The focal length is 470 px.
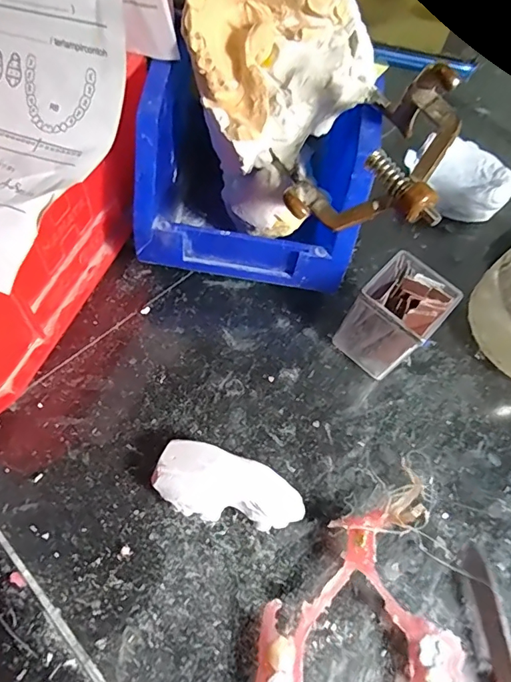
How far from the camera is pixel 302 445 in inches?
8.80

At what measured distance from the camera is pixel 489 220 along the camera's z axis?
0.986 ft

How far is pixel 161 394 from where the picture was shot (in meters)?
0.227

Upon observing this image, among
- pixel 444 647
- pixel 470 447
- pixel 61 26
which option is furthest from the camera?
pixel 470 447

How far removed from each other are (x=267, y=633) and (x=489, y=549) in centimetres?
10.5

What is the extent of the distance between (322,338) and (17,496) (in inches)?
6.33

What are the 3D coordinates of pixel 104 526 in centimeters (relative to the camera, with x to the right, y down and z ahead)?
(-6.4, 7.9, 19.9)

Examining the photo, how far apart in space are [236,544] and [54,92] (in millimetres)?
192

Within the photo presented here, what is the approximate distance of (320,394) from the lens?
23.7 centimetres

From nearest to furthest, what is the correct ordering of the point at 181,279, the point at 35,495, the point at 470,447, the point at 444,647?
the point at 444,647, the point at 35,495, the point at 470,447, the point at 181,279

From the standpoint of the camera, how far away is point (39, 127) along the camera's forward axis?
0.554 feet

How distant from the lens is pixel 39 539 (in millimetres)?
194

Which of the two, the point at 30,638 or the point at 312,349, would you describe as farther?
the point at 312,349

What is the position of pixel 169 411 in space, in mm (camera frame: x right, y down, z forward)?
(-41, 34, 223)

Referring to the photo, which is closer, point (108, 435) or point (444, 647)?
point (444, 647)

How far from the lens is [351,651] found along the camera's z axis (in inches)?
7.45

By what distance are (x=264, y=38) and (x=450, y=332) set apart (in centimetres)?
17.1

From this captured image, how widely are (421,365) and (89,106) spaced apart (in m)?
0.194

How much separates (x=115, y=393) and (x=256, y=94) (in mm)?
147

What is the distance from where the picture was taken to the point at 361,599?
0.651 feet

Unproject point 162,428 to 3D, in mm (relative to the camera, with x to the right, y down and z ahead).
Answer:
(-44, 41, 219)

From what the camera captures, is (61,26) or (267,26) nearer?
(61,26)

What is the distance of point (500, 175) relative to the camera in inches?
11.59
